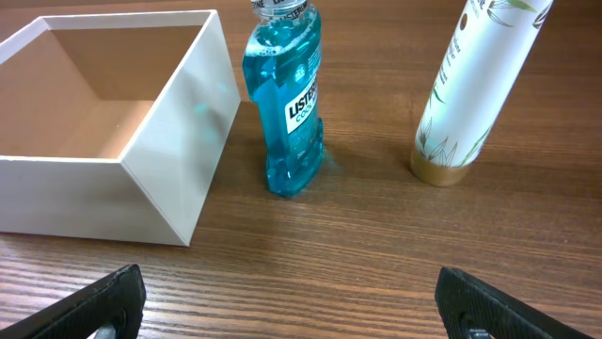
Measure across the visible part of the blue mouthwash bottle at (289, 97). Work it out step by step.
Actual size: about 4.8 cm
Edge pixels: (250, 98), (317, 97)
Size in the image = sqrt((317 - 250)^2 + (98 - 97)^2) = 67 px
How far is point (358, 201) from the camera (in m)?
0.254
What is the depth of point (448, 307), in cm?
9.0
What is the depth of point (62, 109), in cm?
31.8
